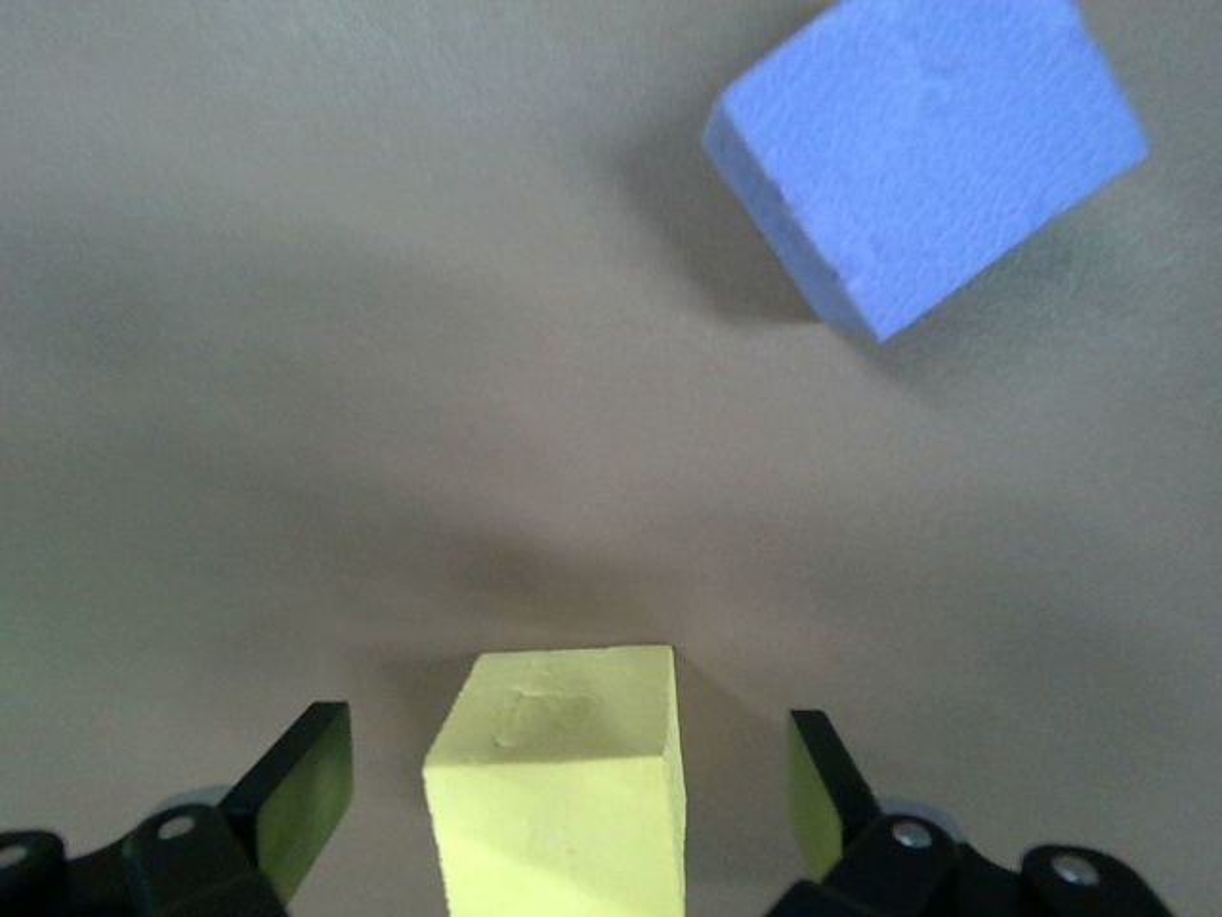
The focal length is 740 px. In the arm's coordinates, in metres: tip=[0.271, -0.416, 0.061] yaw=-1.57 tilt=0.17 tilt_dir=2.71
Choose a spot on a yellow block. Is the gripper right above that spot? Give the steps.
Yellow block: pixel (560, 782)
Spot straight below the gripper: (599, 611)
Gap right in the image ≈ -0.003 m
Gap up in the image ≈ -0.010 m
Image right, in the arm's axes = (cos(yaw), sin(yaw)) = (cos(-1.57), sin(-1.57)) = (0.001, -1.000)
Image up, in the arm's axes = (-sin(yaw), cos(yaw)) = (1.000, 0.001)
Move = gap right * image right + gap up * image up = -0.003 * (0.001, -1.000) + (-0.010) * (1.000, 0.001) = (-0.010, 0.003) m
Goal = tip + move = (0.271, -0.416) + (-0.010, 0.003) = (0.261, -0.413) m
Distance to move = sqrt((-0.010)^2 + 0.003^2) = 0.010 m
Lined up (within 0.02 m)? 0.010 < 0.02, so yes
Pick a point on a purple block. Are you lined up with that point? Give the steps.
Purple block: pixel (927, 153)
Spot straight below the gripper: (599, 611)
Gap right in the image ≈ 0.070 m
Gap up in the image ≈ 0.122 m
Image right, in the arm's axes = (cos(yaw), sin(yaw)) = (cos(-1.57), sin(-1.57)) = (0.001, -1.000)
Image up, in the arm's axes = (-sin(yaw), cos(yaw)) = (1.000, 0.001)
Move = gap right * image right + gap up * image up = 0.070 * (0.001, -1.000) + 0.122 * (1.000, 0.001) = (0.122, -0.070) m
Goal = tip + move = (0.271, -0.416) + (0.122, -0.070) = (0.393, -0.486) m
Distance to move = sqrt(0.122^2 + (-0.070)^2) = 0.141 m
Lined up (within 0.02 m)? 0.141 >= 0.02, so no
